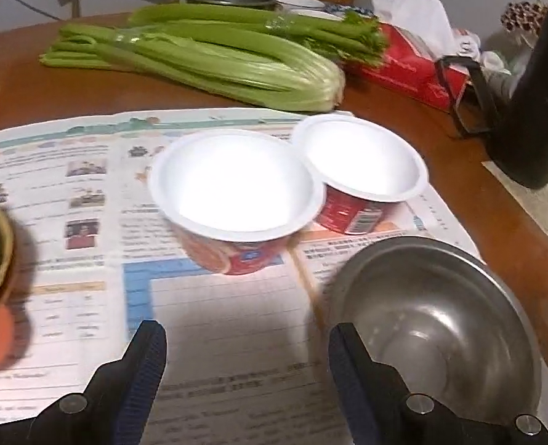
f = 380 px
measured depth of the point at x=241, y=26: 45.6 cm
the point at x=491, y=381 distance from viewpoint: 20.2 cm
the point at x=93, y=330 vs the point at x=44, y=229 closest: the point at x=93, y=330
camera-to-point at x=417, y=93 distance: 49.6 cm
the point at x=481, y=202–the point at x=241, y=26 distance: 36.5 cm
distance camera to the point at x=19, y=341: 17.6 cm
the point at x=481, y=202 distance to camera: 35.9 cm
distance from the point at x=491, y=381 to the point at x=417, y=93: 41.4 cm
